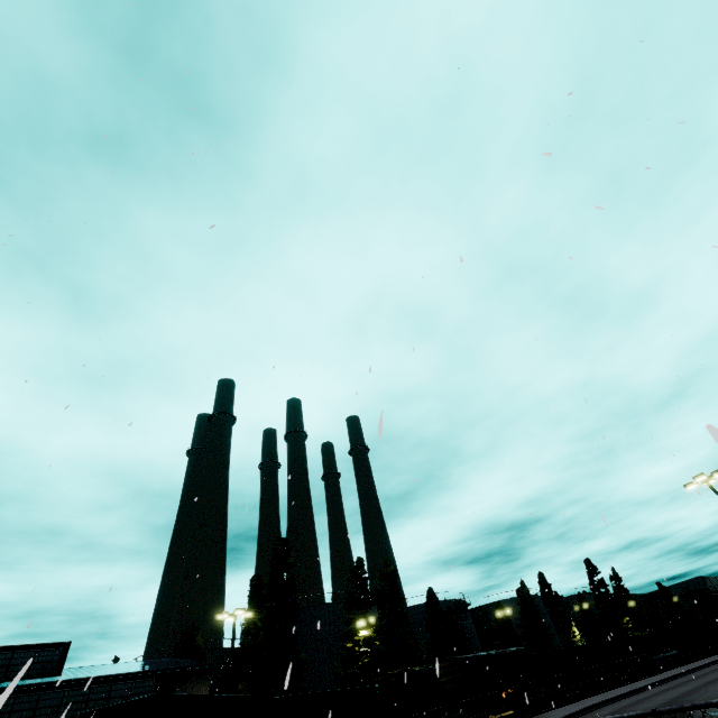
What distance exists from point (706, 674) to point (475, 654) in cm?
2291

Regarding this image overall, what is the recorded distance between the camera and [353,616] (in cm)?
3819

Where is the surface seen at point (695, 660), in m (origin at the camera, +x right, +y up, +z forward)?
(54.17, -48.56, 57.88)

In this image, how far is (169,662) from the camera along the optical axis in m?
31.1

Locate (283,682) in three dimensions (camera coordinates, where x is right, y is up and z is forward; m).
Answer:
(-7.35, -31.41, 34.84)

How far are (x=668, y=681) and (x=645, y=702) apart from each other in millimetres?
17660

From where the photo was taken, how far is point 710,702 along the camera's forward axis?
2811mm

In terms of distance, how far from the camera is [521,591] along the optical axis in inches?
2415

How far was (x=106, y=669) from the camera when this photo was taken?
94.2 ft

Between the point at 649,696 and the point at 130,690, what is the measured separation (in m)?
39.9

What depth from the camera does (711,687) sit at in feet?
83.1

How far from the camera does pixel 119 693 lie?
2458cm

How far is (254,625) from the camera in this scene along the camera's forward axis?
33469 millimetres

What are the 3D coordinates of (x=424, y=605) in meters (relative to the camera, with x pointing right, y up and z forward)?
(10.16, -38.11, 55.56)

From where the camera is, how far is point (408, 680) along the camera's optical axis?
32.5 m

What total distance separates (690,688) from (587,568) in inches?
2374

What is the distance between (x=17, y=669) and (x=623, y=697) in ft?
159
